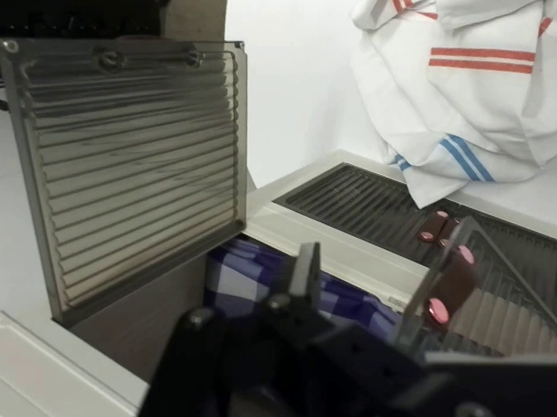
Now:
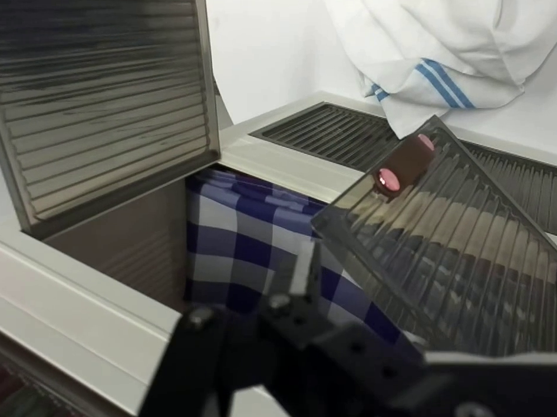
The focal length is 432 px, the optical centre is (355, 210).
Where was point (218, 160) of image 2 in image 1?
[243, 230]
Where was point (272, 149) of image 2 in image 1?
[295, 220]
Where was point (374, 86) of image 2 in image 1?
[397, 156]
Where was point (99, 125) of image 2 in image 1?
[136, 205]
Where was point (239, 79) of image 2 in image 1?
[259, 130]
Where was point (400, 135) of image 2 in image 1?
[420, 205]
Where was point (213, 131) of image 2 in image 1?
[241, 202]
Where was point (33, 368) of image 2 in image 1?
out of view
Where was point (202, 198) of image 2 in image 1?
[224, 267]
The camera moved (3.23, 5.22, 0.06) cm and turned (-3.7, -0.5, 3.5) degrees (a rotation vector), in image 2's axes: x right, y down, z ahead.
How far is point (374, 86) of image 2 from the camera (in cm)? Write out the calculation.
Match in image 1: (397, 156)
Lens distortion: small
Corrected for the turn = (397, 156) rotated by (3.7, 0.5, -3.5) degrees = (397, 125)
Disparity in y = 125 − 86 = 39 px
Pixels from centre = 125 − 210 = -85 px
Depth = (focal length × move down − pixels from centre × move ahead) ÷ disparity = (432 × 5.22 − (-85) × 0.06) ÷ 39 = (2255.04 − (-5.1)) ÷ 39 = 2260.14 ÷ 39 = 58.0 cm
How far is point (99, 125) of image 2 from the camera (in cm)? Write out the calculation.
Match in image 1: (136, 205)
Lens distortion: small
Corrected for the turn = (136, 205) rotated by (3.7, 0.5, -3.5) degrees = (140, 190)
Disparity in y = 190 − 125 = 65 px
Pixels from centre = 190 − 210 = -20 px
Depth = (focal length × move down − pixels from centre × move ahead) ÷ disparity = (432 × 5.22 − (-20) × 0.06) ÷ 65 = (2255.04 − (-1.2)) ÷ 65 = 2256.24 ÷ 65 = 34.7 cm
